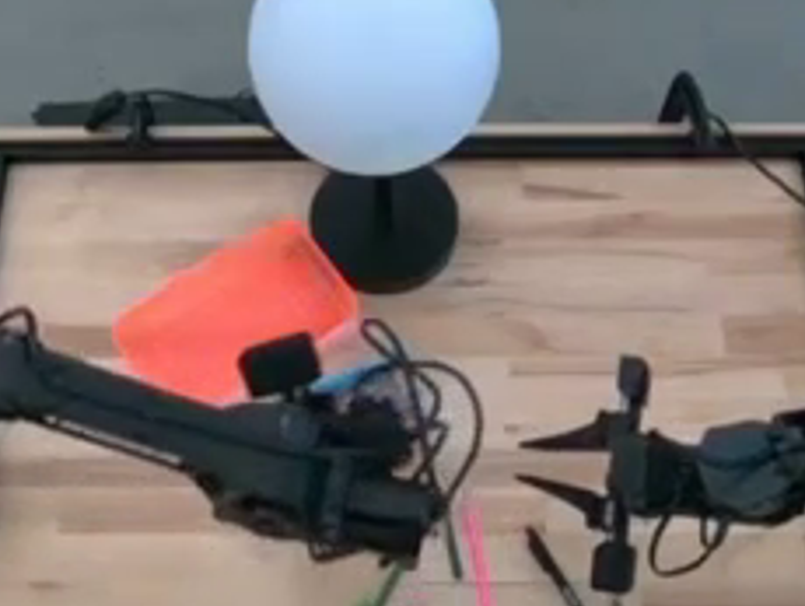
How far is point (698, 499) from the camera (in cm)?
84.6
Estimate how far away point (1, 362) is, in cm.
66.0
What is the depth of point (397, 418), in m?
0.858
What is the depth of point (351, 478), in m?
0.771
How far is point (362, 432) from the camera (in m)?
0.852
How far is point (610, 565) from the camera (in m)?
0.849
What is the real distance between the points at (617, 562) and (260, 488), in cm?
30.4
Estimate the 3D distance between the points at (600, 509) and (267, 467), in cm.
30.0
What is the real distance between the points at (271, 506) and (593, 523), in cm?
28.9
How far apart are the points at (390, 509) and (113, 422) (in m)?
0.199
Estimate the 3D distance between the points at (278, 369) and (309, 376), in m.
0.025
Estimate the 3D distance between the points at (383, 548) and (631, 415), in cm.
24.5
